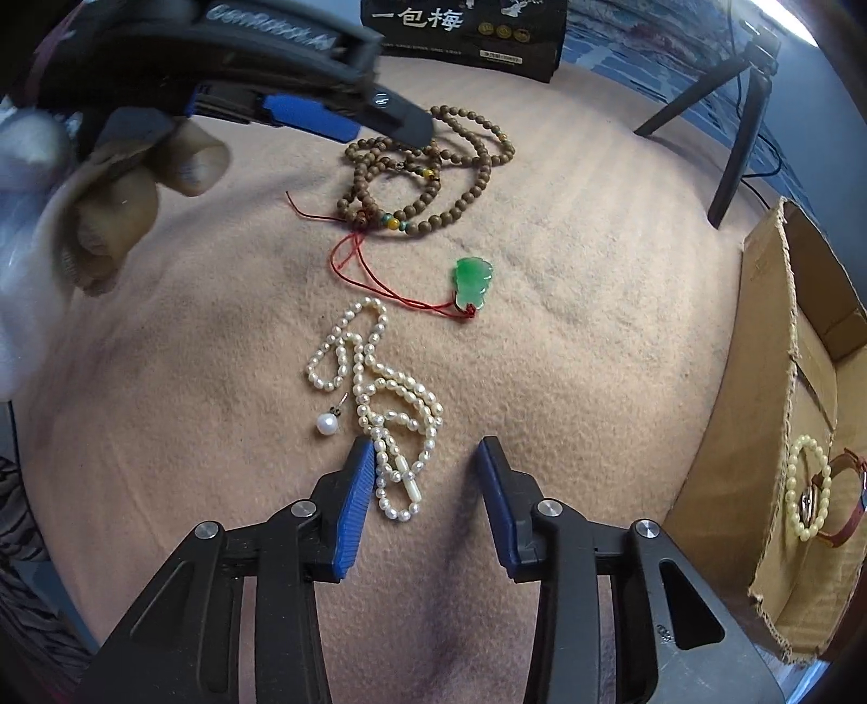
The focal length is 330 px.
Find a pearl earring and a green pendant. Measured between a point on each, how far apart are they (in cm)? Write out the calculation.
Pearl earring: pixel (326, 424), depth ≈ 12.2 cm
Green pendant: pixel (474, 272), depth ≈ 14.7 cm
Offset in the image plane ≈ 8.8 cm
Depth offset = 14.7 - 12.2 = 2.5 cm
Total distance = √(offset in the image plane² + depth offset²) = √(8.8² + 2.5²) = 9.1 cm
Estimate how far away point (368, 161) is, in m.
0.170
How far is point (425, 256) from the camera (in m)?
0.154
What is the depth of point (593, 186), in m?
0.177
